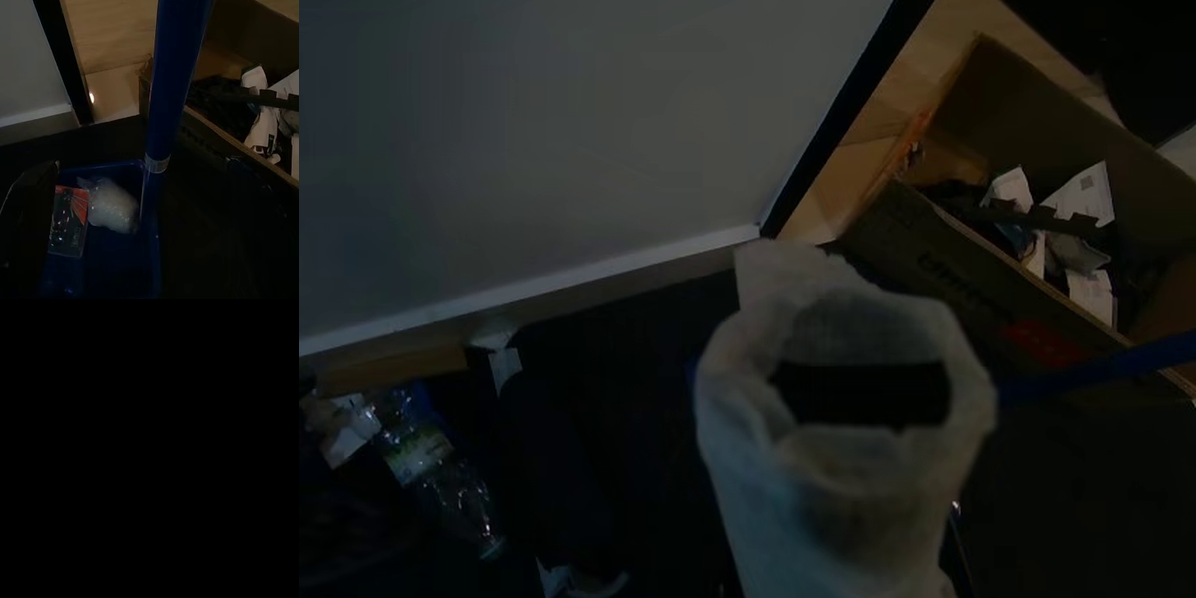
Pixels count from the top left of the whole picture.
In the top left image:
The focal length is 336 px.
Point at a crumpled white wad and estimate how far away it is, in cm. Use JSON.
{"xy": [112, 204], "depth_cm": 58.6}
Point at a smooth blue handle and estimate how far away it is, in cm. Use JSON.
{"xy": [180, 54], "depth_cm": 12.2}
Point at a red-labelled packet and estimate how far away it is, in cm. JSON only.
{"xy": [69, 217], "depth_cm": 60.9}
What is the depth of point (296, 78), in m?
0.631
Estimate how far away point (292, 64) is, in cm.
67.2
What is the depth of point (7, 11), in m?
0.431
